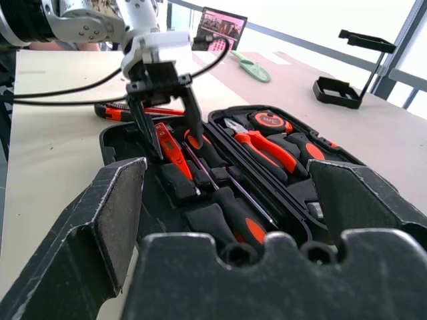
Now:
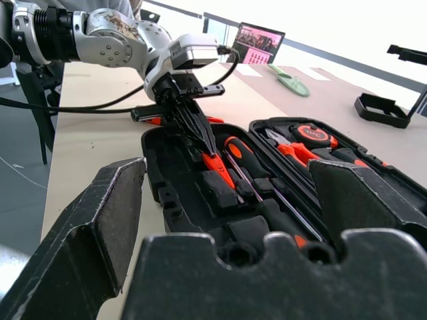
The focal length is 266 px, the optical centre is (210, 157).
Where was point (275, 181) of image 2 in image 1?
[231, 169]
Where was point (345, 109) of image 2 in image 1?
[303, 92]
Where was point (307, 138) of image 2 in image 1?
[263, 125]
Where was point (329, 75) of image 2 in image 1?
[291, 58]
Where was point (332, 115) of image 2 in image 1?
[291, 100]
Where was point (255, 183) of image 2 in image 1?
[212, 172]
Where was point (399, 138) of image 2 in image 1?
[352, 119]
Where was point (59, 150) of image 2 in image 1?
[17, 152]
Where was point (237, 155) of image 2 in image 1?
[196, 146]
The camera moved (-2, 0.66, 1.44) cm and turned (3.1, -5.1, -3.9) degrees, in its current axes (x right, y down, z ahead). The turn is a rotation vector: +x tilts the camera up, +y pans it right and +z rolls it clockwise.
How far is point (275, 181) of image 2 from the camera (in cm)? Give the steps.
In image 1: (231, 169)
Lens distortion: small
Without the rotation = (231, 169) rotated by (-3.1, 5.1, 3.9) degrees = (254, 186)
Disparity in x = 254 − 275 = -21 px
Pixels from centre = 254 − 210 = 44 px
Depth = (focal length × move right − pixels from centre × move ahead) / disparity = (266 × (-2) − 44 × 1.44) / (-21) = (-532 − 63.36) / (-21) = -595.36 / (-21) = 28.4 cm
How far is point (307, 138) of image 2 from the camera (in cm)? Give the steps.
In image 1: (263, 125)
Lens distortion: small
Without the rotation = (263, 125) rotated by (-3.1, 5.1, 3.9) degrees = (289, 144)
Disparity in x = 289 − 307 = -18 px
Pixels from centre = 289 − 210 = 79 px
Depth = (focal length × move right − pixels from centre × move ahead) / disparity = (266 × (-2) − 79 × 1.44) / (-18) = (-532 − 113.76) / (-18) = -645.76 / (-18) = 35.9 cm
